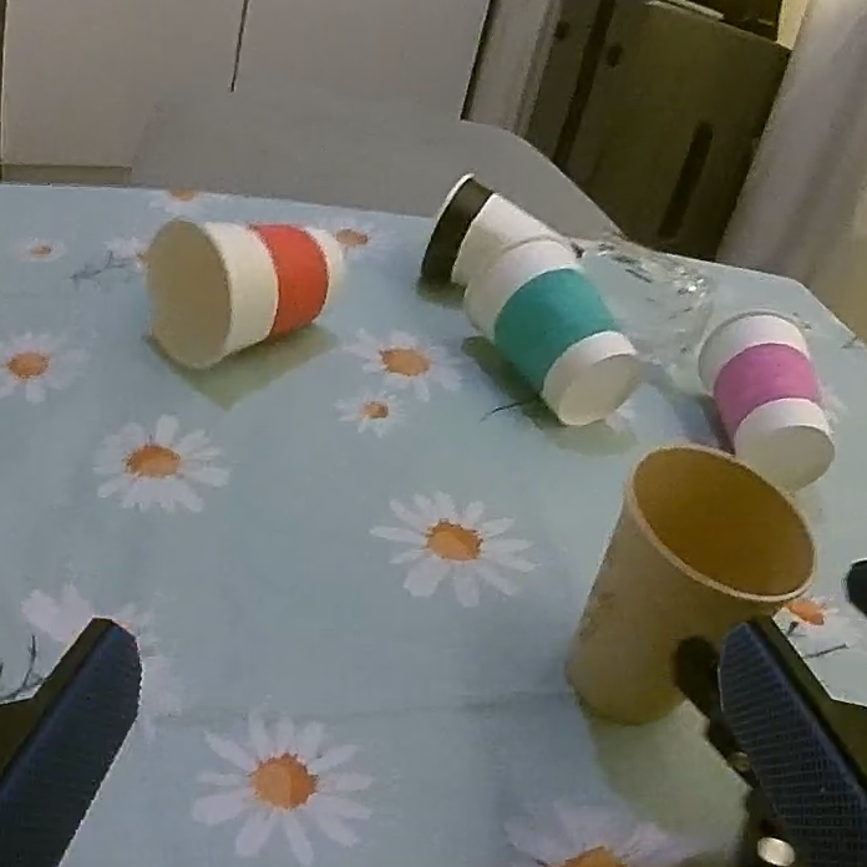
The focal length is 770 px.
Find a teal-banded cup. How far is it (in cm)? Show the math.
Position in the image: (531, 300)
Edges: (496, 257), (623, 402)
Apparent size = √((623 - 496)² + (402 - 257)²) = 193 px
Real size ≈ 10.5 cm
Depth = focal length × real size / apparent size = 770 × 10.5 / 193 = 41.9 cm
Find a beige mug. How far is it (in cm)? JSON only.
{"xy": [711, 548], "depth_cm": 26.3}
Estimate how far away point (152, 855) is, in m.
0.185
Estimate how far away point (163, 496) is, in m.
0.300
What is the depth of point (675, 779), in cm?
24.3
